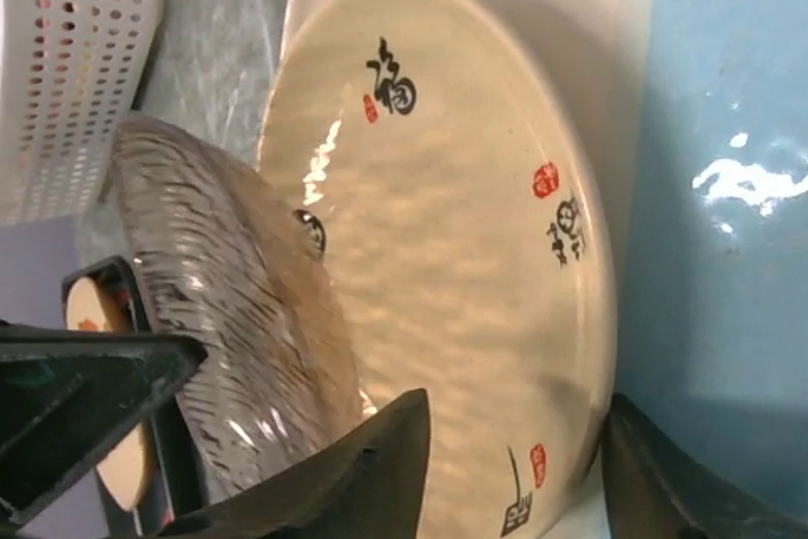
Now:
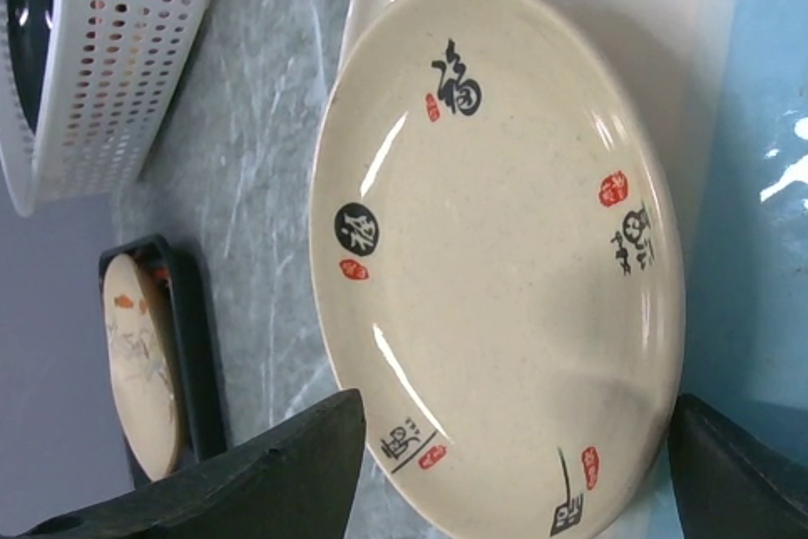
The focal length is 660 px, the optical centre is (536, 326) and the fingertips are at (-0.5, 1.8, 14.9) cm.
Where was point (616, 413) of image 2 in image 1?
[558, 409]
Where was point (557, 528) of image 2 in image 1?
[508, 528]
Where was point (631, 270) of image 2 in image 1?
[567, 261]
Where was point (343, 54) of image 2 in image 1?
[281, 58]
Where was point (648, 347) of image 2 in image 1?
[584, 340]
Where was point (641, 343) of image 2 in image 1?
[578, 337]
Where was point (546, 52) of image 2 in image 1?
[473, 46]
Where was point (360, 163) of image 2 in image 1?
[303, 168]
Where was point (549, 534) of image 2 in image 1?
[500, 536]
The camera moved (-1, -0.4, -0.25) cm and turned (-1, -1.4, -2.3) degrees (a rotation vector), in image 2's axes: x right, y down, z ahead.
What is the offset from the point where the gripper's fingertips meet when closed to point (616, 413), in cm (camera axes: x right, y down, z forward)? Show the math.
Same point in image 1: (558, 409)
Lens distortion: small
Without the rotation = (558, 409) rotated by (1, 1.4, 2.3) degrees = (571, 399)
Parallax in x = 571 - 616 = -45 px
Pixels from centre = 571 - 536 = 35 px
Depth = (focal length * move right - pixels from centre * move ahead) / parallax = (660 * (-1) - 35 * (-0.25)) / (-45) = (-660 - (-8.75)) / (-45) = -651.25 / (-45) = 14.5 cm
Right of the camera = (x - centre x) * depth / focal length = (616 - 536) * 14.5 / 660 = 1.8 cm
Down from the camera = (y - centre y) * depth / focal length = (413 - 326) * 14.5 / 660 = 1.9 cm
From the fingertips = (right, down, depth) - fingertips = (1.8, 1.9, 14.5) - (-0.5, 1.8, 14.9) = (2.3, 0.1, -0.4) cm
Between the fingers? maybe
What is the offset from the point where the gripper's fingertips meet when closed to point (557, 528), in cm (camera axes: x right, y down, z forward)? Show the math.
Same point in image 1: (508, 528)
Lens distortion: small
Without the rotation = (508, 528) rotated by (1, 1.4, 2.3) degrees = (516, 514)
Parallax in x = 516 - 557 = -41 px
Pixels from centre = 516 - 536 = -20 px
Depth = (focal length * move right - pixels from centre * move ahead) / parallax = (660 * (-1) - (-20) * (-0.25)) / (-41) = (-660 - 5) / (-41) = -665 / (-41) = 16.2 cm
Right of the camera = (x - centre x) * depth / focal length = (557 - 536) * 16.2 / 660 = 0.5 cm
Down from the camera = (y - centre y) * depth / focal length = (528 - 326) * 16.2 / 660 = 5.0 cm
From the fingertips = (right, down, depth) - fingertips = (0.5, 5.0, 16.2) - (-0.5, 1.8, 14.9) = (1.0, 3.2, 1.3) cm
Between the fingers? no
